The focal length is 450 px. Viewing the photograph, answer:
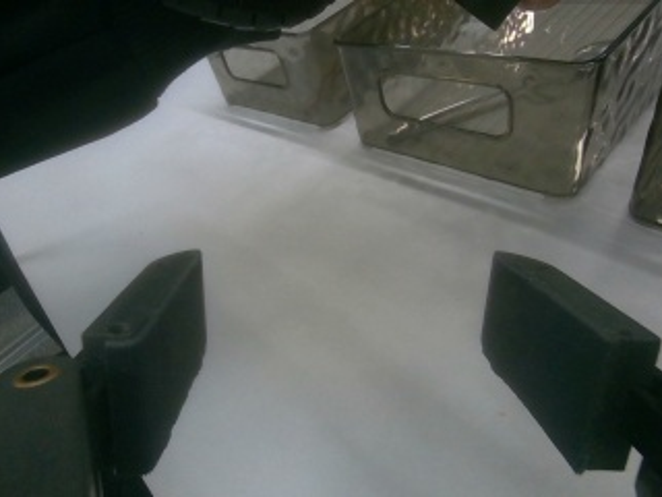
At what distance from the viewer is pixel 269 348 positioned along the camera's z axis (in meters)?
0.221

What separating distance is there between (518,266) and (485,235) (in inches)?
5.98

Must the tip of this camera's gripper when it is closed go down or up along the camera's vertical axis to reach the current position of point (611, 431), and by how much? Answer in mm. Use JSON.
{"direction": "down", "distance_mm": 23}

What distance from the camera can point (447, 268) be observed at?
0.762ft

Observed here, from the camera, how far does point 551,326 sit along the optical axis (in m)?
0.083

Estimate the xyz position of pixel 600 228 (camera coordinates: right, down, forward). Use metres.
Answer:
(0.132, -0.010, 0.228)

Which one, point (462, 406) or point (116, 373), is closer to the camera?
point (116, 373)

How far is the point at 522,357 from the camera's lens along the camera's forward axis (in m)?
0.093

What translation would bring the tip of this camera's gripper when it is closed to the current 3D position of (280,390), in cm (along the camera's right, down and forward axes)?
(-2.5, 5.8, 9.1)

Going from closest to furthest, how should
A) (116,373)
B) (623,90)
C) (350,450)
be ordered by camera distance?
(116,373) → (350,450) → (623,90)

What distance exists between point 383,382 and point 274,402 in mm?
50

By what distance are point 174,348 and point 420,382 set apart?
136 millimetres

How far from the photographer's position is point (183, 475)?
18.5cm

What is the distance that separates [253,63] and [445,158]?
0.184 m

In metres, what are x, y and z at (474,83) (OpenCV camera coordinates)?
(0.072, -0.083, 0.231)

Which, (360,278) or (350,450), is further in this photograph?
(360,278)

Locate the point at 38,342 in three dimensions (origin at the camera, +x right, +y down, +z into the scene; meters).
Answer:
(-0.761, 0.246, 1.119)

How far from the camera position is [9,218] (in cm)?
37.9

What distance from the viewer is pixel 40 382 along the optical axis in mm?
60

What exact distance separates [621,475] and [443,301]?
0.094 metres

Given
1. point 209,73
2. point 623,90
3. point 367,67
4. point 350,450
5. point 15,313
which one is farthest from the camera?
point 15,313

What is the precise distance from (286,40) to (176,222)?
15.1 cm

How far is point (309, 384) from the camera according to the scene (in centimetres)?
20.3

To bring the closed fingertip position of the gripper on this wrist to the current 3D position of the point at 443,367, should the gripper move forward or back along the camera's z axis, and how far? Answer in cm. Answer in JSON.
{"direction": "forward", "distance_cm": 8.2}

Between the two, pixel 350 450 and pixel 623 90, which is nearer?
pixel 350 450

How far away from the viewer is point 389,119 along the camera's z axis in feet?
0.949

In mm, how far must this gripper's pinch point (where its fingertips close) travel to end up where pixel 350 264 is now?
137
